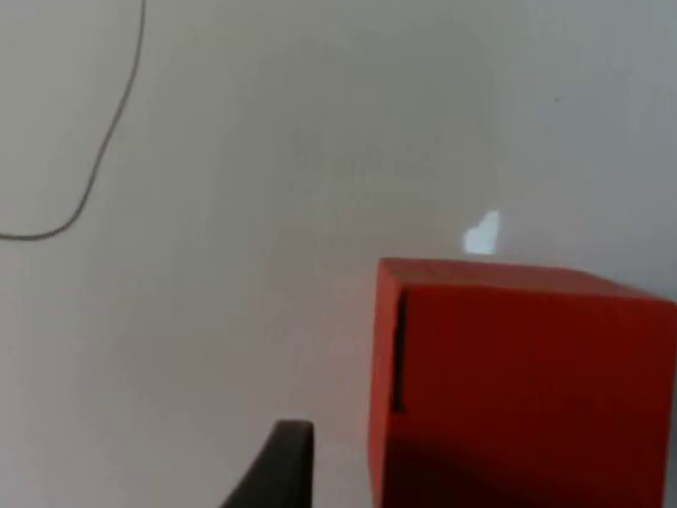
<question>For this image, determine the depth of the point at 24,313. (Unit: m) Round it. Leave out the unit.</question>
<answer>0.18</answer>
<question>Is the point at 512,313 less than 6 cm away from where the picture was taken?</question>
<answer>no</answer>
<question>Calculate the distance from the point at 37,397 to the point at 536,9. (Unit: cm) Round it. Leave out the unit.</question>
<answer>16</answer>
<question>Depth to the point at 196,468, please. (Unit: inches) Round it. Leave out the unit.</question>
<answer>7</answer>
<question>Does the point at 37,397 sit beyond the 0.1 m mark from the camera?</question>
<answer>yes</answer>
